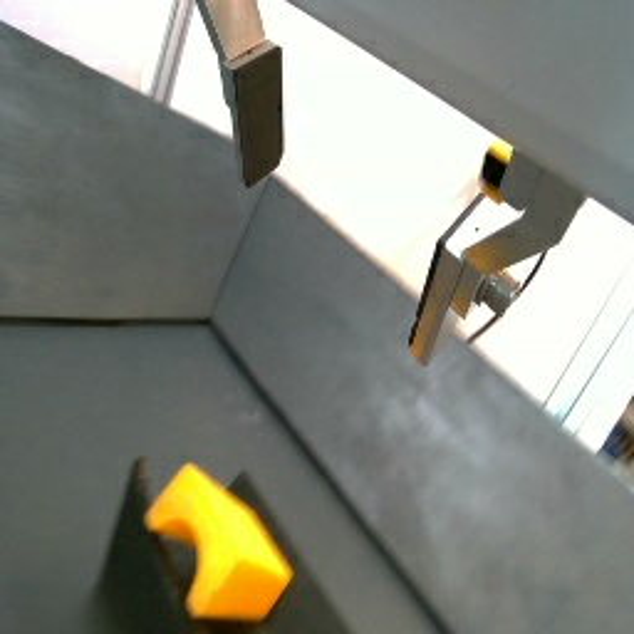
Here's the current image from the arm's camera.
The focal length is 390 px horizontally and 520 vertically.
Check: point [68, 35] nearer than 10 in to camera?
no

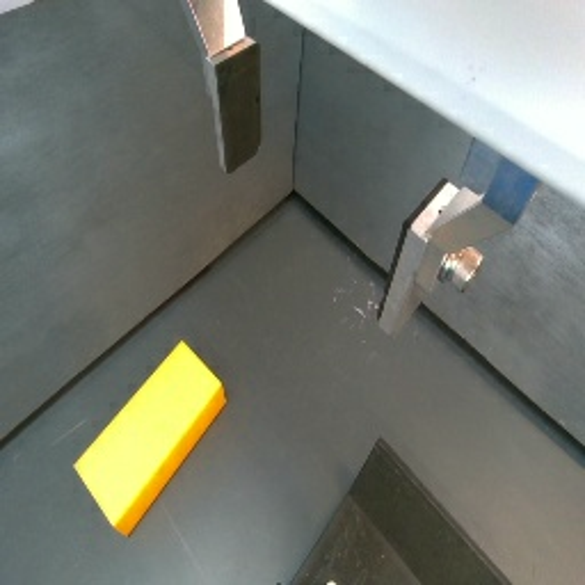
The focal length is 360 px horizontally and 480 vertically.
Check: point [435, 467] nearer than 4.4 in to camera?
no

